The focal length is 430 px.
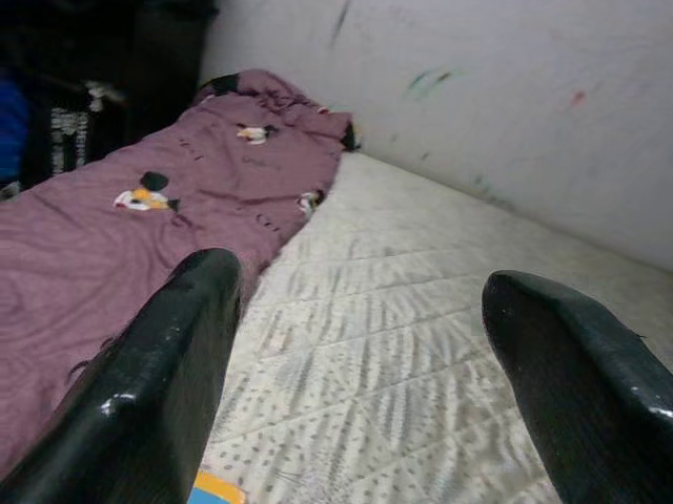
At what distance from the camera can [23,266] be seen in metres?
0.551

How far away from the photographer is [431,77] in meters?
1.276

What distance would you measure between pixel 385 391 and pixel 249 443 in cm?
20.4

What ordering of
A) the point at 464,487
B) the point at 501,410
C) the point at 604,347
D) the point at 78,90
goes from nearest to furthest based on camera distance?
the point at 604,347
the point at 464,487
the point at 501,410
the point at 78,90

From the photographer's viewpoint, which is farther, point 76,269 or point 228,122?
point 228,122

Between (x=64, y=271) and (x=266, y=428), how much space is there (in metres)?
0.340

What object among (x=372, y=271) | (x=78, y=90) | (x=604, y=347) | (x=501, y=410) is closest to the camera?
(x=604, y=347)

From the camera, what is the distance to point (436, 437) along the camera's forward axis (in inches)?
21.90

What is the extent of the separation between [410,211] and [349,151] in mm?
342

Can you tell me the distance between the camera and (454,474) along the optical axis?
1.706 ft

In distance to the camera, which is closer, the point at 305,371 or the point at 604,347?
the point at 604,347

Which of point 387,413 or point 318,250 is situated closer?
point 387,413

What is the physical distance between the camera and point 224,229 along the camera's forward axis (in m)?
0.734

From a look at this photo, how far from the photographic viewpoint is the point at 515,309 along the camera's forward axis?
0.089m

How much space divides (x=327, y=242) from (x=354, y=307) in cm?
19.1

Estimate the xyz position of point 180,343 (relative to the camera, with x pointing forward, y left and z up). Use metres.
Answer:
(0.065, 0.024, -0.014)

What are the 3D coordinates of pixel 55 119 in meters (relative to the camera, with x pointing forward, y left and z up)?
(1.131, 0.745, 0.354)

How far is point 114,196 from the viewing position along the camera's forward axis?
2.432 feet

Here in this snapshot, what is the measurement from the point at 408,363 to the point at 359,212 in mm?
458

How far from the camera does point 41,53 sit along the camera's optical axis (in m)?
1.047

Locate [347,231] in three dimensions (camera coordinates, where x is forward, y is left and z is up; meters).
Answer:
(0.933, -0.023, 0.046)

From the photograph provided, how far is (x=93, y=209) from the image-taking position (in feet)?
2.276

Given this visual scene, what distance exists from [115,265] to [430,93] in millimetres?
1046
